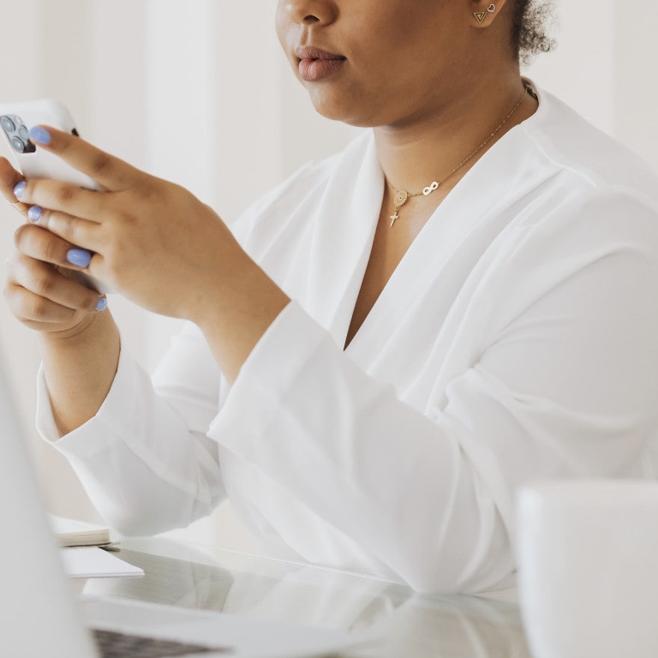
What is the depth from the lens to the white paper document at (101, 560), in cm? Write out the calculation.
Edge pixels: (65, 571), (141, 568)
Physical size parallel to the image plane ≈ 4.6 cm
Apparent size = sqrt((141 - 65)^2 + (571 - 568)^2) = 76 px
Focal length ≈ 3450 px
Distance from the camera = focal length * physical size / apparent size = 3450 * 4.6 / 76 = 208.8 cm
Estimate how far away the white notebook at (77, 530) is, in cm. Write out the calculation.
Edge pixels: (52, 527), (111, 539)
Physical size parallel to the image plane ≈ 3.9 cm
Apparent size = sqrt((111 - 52)^2 + (539 - 527)^2) = 60 px
Distance from the camera = focal length * physical size / apparent size = 3450 * 3.9 / 60 = 224.2 cm
